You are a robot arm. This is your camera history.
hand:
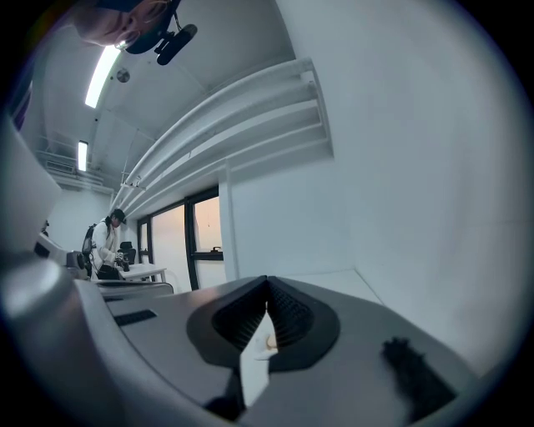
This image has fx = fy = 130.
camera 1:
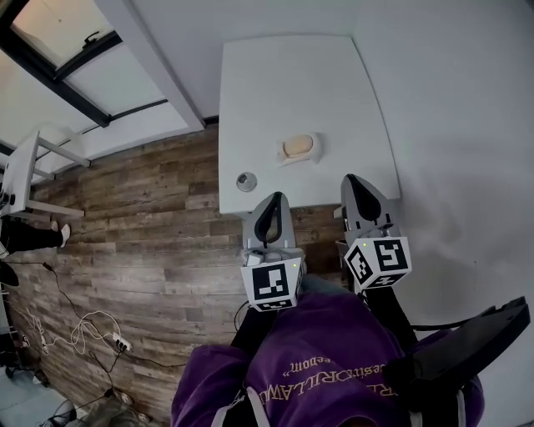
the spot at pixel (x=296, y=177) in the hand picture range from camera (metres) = 0.966
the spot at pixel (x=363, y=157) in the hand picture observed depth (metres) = 0.435
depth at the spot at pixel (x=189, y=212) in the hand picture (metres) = 1.769
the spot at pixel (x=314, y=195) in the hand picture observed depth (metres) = 0.905
